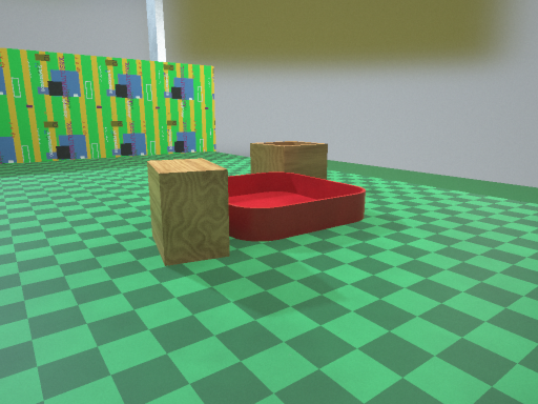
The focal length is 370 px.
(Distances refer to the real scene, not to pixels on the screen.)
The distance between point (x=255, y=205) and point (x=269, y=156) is 14.3 cm.
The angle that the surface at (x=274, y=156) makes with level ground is 90°.
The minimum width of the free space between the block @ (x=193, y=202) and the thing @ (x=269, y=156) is 21.8 cm.
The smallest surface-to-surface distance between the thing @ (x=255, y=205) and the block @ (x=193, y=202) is 0.9 cm.
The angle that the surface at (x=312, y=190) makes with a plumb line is 0°.
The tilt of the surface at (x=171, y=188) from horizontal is 90°.
